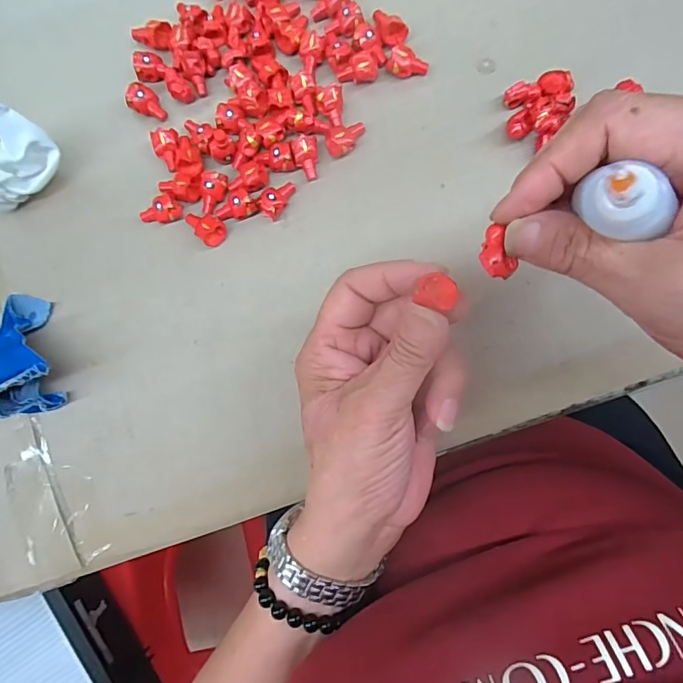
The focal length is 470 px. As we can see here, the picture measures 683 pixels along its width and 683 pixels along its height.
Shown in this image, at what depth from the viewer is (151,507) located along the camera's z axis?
0.29m

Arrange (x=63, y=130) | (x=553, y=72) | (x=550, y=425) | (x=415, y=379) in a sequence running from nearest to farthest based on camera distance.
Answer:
(x=415, y=379)
(x=553, y=72)
(x=63, y=130)
(x=550, y=425)

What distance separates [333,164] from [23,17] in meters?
0.24

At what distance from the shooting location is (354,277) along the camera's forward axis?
8.34 inches

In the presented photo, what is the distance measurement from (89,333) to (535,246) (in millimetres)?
267

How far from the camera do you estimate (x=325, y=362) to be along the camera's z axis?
212 millimetres

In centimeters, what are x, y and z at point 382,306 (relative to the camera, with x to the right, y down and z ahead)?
(1.9, -1.6, 22.3)

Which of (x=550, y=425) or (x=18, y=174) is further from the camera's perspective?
(x=550, y=425)

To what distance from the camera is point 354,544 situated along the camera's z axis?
0.21 m

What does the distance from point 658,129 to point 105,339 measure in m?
0.30

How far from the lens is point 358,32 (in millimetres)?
292

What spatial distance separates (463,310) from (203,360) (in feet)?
0.54

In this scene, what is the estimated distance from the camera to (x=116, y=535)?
0.30 meters

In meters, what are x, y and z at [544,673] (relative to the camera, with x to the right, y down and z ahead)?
(0.071, 0.116, 0.165)

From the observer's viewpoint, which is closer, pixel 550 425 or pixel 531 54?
pixel 531 54

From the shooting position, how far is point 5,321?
295 millimetres

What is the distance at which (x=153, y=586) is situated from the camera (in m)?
0.59

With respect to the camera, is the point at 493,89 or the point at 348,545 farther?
the point at 493,89

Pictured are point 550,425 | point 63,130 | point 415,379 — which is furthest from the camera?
point 550,425

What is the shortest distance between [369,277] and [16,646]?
0.61m

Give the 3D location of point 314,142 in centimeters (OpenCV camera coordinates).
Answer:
(-1.7, -12.2, 28.9)

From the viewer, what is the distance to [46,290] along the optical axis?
1.001 feet

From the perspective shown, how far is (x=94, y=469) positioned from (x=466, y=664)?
0.780ft
